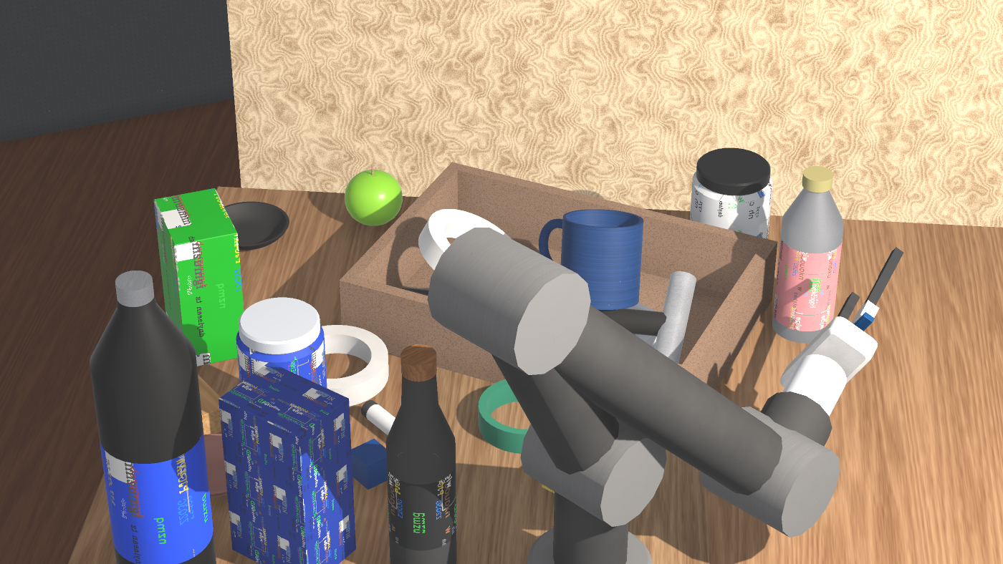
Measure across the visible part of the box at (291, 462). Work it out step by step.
Actual span ≈ 11.1 cm
Edges: (225, 466), (351, 460)
Span in pixels = √((351 - 225)² + (466 - 460)²) = 126 px
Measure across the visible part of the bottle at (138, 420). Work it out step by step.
Actual span ≈ 8.6 cm
Edges: (97, 424), (201, 414)
Span in pixels = √((201 - 97)² + (424 - 414)²) = 104 px
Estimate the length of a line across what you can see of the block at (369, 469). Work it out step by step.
Actual span ≈ 4.4 cm
Edges: (368, 442), (370, 488)
Span in pixels = √((370 - 368)² + (488 - 442)²) = 46 px
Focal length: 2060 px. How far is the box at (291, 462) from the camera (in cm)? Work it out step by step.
Distance = focal length · actual span / span in pixels = 2060 · 11.1 / 126 = 181.5 cm
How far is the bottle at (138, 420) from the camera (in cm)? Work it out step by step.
Distance = focal length · actual span / span in pixels = 2060 · 8.6 / 104 = 170.3 cm
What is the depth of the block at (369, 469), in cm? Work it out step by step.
Distance = focal length · actual span / span in pixels = 2060 · 4.4 / 46 = 197.0 cm
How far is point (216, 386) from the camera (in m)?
2.074
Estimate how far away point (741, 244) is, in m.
2.164
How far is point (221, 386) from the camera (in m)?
2.074
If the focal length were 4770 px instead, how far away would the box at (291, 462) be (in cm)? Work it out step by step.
Distance = focal length · actual span / span in pixels = 4770 · 11.1 / 126 = 420.2 cm
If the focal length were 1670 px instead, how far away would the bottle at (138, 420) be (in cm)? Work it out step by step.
Distance = focal length · actual span / span in pixels = 1670 · 8.6 / 104 = 138.1 cm
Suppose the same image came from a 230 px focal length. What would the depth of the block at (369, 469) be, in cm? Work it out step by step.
Distance = focal length · actual span / span in pixels = 230 · 4.4 / 46 = 22.0 cm
